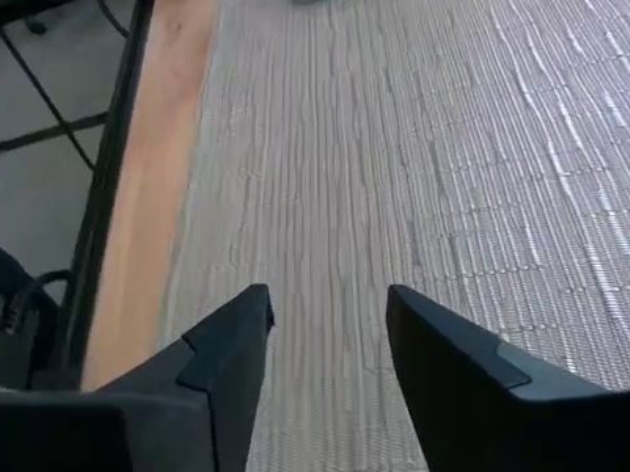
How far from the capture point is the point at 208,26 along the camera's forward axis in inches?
13.07

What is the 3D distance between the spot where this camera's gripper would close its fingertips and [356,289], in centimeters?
7.6

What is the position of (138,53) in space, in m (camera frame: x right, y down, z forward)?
(-0.143, -0.148, 0.339)

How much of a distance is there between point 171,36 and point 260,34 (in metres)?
0.083

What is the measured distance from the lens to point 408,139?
22.4 centimetres

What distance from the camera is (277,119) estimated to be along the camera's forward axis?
0.256 m

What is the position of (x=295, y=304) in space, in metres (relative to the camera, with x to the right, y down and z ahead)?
(-0.008, 0.030, 0.187)

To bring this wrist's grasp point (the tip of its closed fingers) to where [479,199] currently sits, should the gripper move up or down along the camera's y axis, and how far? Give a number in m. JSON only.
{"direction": "up", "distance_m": 0.035}

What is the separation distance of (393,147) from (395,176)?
0.75 inches

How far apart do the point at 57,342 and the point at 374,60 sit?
23.5 centimetres

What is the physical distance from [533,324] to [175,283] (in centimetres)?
15.8

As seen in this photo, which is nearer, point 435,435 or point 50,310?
point 435,435

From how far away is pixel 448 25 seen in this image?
0.262 meters

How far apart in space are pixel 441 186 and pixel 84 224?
0.671ft

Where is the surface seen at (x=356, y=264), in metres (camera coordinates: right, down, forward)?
(0.018, 0.013, 0.191)

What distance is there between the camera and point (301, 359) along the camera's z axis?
6.84 inches

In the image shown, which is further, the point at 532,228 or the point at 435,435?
the point at 532,228

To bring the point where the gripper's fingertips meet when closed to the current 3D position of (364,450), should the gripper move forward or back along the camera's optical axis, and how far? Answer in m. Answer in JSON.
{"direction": "forward", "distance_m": 0.042}

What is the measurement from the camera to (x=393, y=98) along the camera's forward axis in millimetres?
242

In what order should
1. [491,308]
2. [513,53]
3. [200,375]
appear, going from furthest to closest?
[513,53] → [491,308] → [200,375]

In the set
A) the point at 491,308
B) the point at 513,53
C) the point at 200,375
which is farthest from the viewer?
the point at 513,53

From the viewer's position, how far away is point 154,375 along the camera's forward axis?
61mm

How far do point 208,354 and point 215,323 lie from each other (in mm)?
13

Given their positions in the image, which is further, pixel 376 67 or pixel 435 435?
pixel 376 67

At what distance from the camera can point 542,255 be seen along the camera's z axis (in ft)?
0.572

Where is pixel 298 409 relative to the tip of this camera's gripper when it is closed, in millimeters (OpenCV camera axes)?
(-13, 48, 54)

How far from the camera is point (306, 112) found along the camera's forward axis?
25.4cm
